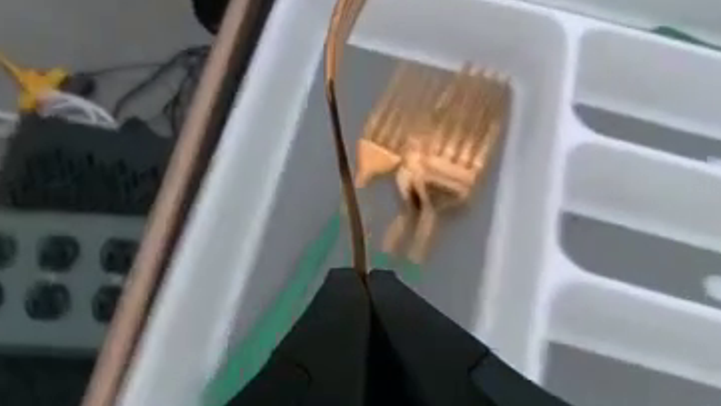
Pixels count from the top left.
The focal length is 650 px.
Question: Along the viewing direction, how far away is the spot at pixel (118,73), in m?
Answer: roughly 1.301 m

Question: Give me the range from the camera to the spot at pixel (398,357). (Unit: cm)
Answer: roughly 8.4 cm

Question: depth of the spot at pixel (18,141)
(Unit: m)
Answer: roughly 0.577 m

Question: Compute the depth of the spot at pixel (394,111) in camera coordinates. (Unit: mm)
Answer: roughly 303 mm

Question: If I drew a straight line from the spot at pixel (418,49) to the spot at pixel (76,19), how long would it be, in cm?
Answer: roughly 125.7 cm

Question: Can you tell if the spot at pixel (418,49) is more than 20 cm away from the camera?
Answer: yep

